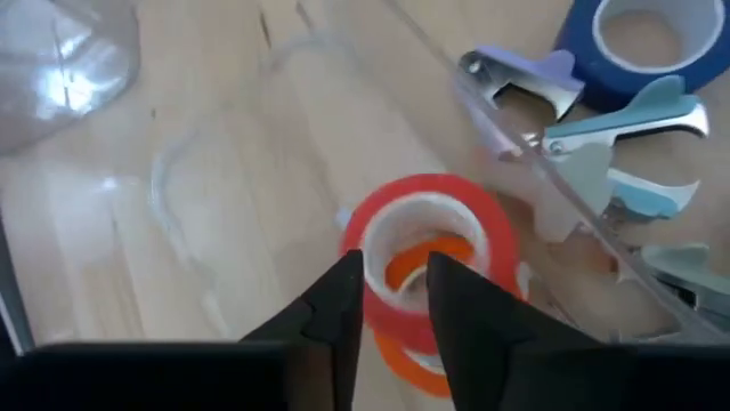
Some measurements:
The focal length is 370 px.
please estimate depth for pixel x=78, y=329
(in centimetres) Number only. 22.7
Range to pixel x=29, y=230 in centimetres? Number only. 24.7
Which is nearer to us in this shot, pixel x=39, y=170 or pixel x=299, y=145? pixel x=299, y=145
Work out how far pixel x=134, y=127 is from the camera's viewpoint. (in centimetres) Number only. 23.2
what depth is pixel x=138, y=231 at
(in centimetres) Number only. 22.2
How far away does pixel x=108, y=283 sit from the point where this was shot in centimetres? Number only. 22.4
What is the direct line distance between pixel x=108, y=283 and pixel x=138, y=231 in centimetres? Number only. 3.8
